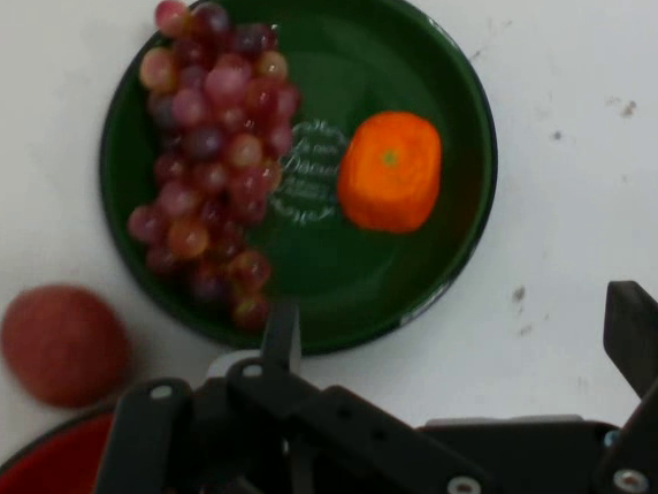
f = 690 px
what depth is the orange fruit at (390, 171) at
(in millimetres) No need to be exact. Answer in a sentence.

The orange fruit at (390, 171) sits about 357 millimeters away.

What distance separates the orange fruit at (390, 171) from the reddish round fruit at (61, 344)? (in millimetres) No need to be exact. Tell me briefly.

About 182 millimeters.

Which is nearest the camera out of the green plate and the reddish round fruit at (61, 344)? Answer in a sentence.

The reddish round fruit is nearer.

Can you estimate how wide the orange fruit at (390, 171) actually is? (in millimetres) No need to be exact. Tell me briefly.

Best guess: 53 millimeters.

